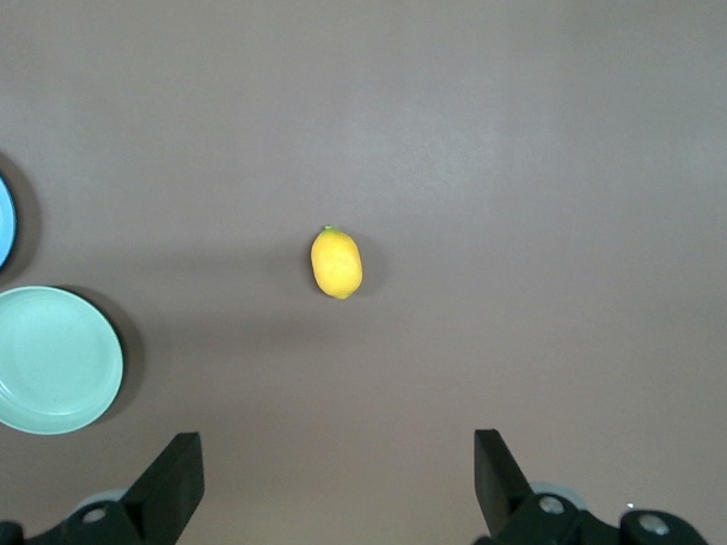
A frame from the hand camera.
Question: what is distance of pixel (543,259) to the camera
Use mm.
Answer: The depth is 619 millimetres.

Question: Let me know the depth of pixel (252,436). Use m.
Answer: Somewhere near 0.649 metres.

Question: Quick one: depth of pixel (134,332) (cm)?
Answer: The camera is 61.8 centimetres from pixel (134,332).

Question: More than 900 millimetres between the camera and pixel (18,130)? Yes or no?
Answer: No

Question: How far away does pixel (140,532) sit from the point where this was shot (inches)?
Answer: 4.4 inches or so.

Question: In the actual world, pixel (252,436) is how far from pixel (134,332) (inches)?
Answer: I'd say 8.4 inches.

